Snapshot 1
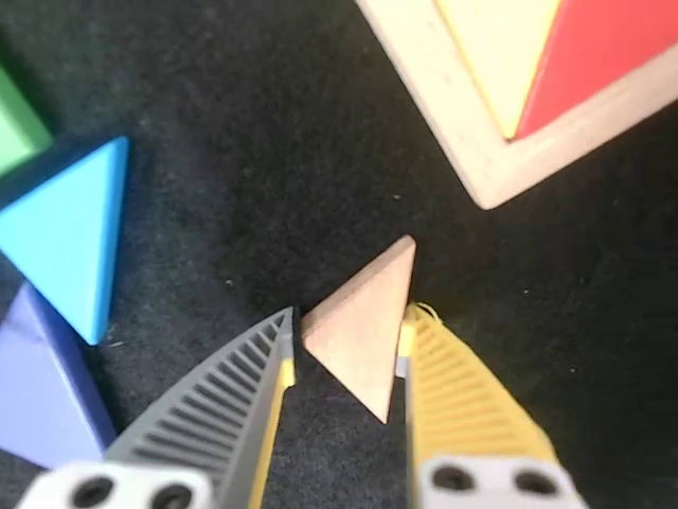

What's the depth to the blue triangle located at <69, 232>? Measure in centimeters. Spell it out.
Ten centimetres
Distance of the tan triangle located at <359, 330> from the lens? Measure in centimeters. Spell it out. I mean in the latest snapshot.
Eleven centimetres
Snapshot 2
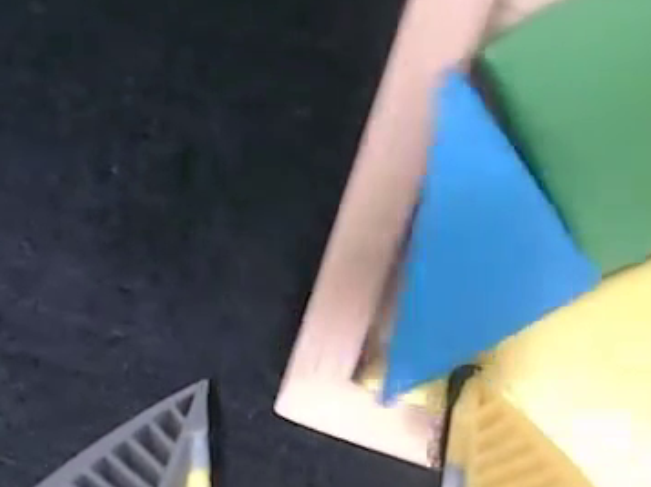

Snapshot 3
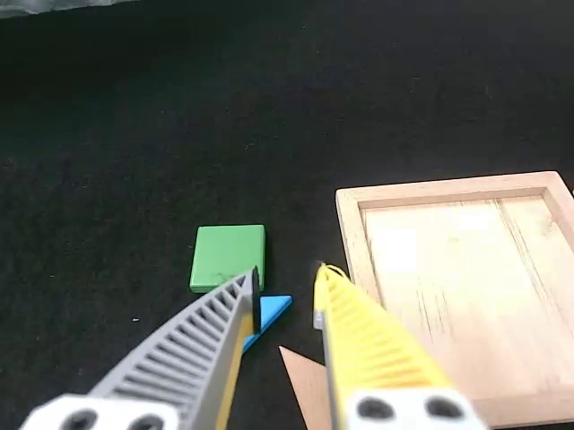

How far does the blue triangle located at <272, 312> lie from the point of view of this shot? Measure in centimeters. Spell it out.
Eighteen centimetres
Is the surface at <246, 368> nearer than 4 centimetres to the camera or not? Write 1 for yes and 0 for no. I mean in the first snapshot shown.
0
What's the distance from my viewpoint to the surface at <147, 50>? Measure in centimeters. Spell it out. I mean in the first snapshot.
Nine centimetres
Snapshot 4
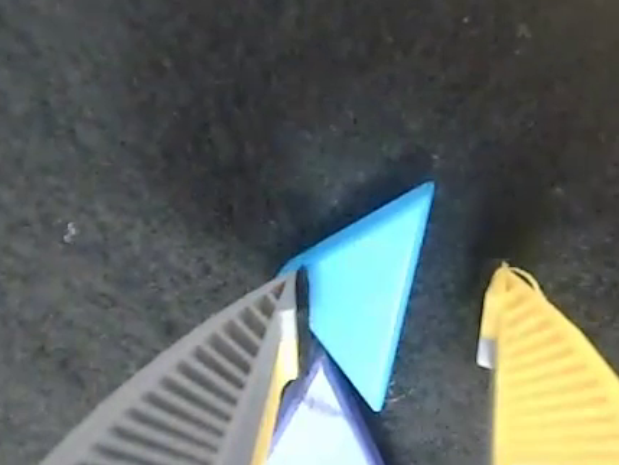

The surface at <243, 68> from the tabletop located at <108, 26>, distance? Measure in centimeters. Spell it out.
Two centimetres
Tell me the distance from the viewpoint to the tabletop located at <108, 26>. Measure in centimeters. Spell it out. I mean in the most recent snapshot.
Ten centimetres
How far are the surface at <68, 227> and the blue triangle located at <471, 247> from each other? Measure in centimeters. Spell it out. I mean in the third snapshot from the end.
Six centimetres
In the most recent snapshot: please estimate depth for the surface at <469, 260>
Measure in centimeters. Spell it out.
Twelve centimetres
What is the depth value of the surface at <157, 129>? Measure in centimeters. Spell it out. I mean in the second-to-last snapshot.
Twenty-seven centimetres
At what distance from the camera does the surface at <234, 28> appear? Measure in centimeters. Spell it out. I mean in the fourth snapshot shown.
Ten centimetres
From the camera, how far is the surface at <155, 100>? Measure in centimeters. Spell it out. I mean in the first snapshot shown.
Nine centimetres
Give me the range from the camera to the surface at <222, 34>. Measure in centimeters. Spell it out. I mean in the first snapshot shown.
Nine centimetres
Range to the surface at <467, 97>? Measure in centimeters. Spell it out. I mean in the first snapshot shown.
Nine centimetres
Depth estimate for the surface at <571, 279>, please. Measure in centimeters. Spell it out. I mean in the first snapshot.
Eleven centimetres
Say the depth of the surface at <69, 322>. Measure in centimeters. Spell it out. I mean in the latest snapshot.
Thirteen centimetres
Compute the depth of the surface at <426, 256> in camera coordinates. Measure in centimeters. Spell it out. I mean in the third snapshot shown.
Twenty centimetres
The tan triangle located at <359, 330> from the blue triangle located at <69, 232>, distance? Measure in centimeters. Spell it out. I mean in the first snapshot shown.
Six centimetres
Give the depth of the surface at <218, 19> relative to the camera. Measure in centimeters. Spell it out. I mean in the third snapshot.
Thirty-four centimetres
